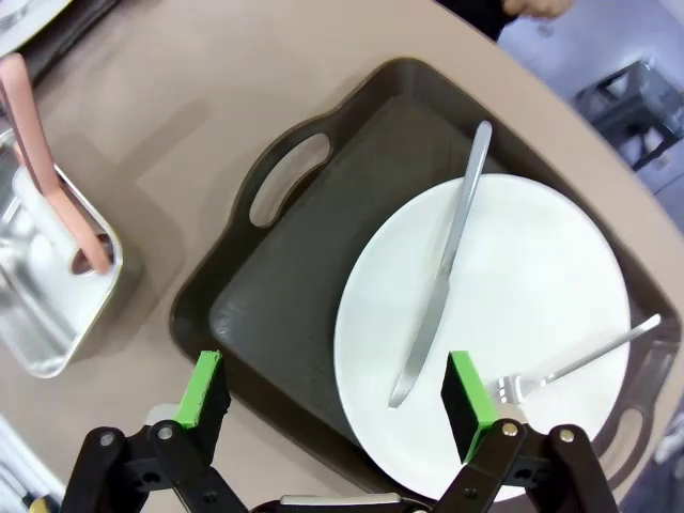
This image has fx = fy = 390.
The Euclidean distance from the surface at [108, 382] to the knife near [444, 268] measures 28.0 centimeters.
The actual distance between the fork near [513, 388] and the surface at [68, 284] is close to 37.4 centimeters.
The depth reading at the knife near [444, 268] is 27.8 centimeters.
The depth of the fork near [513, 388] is 27.7 centimeters.
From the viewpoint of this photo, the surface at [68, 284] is 26.4 centimeters away.
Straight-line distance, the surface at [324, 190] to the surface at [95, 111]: 22.4 centimeters.
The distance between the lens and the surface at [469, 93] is 30.9 centimeters.
